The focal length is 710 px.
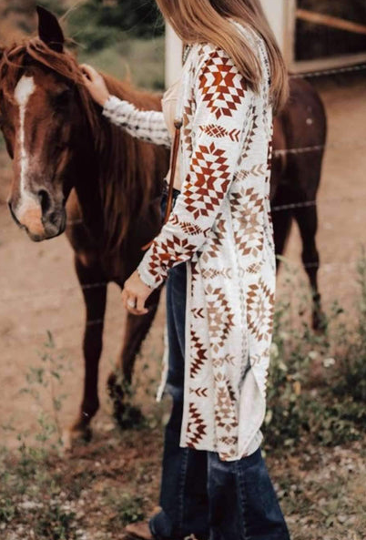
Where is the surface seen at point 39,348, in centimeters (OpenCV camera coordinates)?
(-87, 48, 431)

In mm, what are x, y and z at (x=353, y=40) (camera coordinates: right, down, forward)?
(2557, -3438, 10577)

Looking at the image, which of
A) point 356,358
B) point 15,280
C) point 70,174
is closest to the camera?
point 70,174

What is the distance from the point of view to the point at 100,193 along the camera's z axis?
288 centimetres

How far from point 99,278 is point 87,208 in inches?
15.7

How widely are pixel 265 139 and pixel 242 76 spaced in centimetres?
24

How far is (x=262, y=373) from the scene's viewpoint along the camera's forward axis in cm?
214

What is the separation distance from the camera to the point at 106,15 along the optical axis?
312 inches

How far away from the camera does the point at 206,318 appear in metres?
2.08

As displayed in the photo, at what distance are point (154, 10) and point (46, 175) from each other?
0.94m

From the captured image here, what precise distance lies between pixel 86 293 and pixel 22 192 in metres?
1.02

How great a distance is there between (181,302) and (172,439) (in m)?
0.56

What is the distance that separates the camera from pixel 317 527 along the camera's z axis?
2.72m

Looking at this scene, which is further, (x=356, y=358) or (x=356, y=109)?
(x=356, y=109)

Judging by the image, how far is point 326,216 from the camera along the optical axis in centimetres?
637

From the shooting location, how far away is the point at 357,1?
1004cm

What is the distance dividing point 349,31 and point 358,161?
3.70 metres

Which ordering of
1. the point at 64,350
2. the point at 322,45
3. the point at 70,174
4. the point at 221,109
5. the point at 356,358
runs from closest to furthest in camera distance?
the point at 221,109 → the point at 70,174 → the point at 356,358 → the point at 64,350 → the point at 322,45

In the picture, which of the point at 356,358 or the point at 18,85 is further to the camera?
the point at 356,358

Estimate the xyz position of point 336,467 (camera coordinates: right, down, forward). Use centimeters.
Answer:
(65, 84, 306)

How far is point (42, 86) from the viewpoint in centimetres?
237

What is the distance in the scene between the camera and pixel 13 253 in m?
5.69

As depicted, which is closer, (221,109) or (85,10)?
(221,109)
